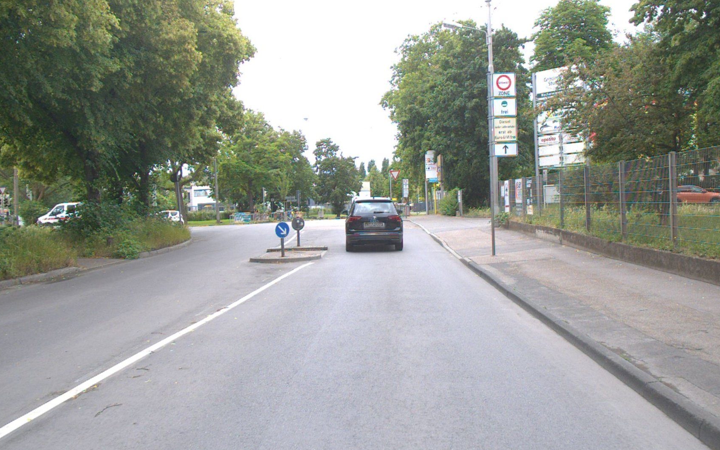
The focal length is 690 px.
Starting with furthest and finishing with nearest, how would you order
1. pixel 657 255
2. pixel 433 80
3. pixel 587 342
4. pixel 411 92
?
pixel 411 92
pixel 433 80
pixel 657 255
pixel 587 342

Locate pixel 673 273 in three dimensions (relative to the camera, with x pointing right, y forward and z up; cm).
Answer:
(524, 1136, -78)

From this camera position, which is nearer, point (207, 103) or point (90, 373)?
point (90, 373)

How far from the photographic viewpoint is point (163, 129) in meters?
34.3

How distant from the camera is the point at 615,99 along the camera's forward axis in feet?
49.9

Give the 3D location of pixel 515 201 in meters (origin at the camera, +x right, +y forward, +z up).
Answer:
(5.93, 26.09, 0.86)

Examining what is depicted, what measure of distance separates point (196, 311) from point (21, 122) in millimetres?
14441

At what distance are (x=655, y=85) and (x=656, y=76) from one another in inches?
120

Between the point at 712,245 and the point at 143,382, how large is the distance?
9146 mm

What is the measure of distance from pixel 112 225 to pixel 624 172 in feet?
57.8

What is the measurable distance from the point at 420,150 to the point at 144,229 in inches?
1488

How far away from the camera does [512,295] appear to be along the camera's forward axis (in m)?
11.4

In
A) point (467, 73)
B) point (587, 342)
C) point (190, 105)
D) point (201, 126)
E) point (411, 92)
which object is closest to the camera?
point (587, 342)

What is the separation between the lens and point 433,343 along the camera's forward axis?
7.85 meters

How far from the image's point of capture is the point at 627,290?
10387mm

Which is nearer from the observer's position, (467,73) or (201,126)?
(201,126)

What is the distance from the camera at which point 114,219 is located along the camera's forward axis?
24549 mm

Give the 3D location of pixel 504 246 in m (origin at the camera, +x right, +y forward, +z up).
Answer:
(4.23, 19.92, -0.60)

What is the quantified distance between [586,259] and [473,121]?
2897cm

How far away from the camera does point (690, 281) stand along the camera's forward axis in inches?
411

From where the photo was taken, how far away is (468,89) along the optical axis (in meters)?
42.0

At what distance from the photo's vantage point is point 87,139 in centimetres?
2185

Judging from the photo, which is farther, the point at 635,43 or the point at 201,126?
the point at 201,126
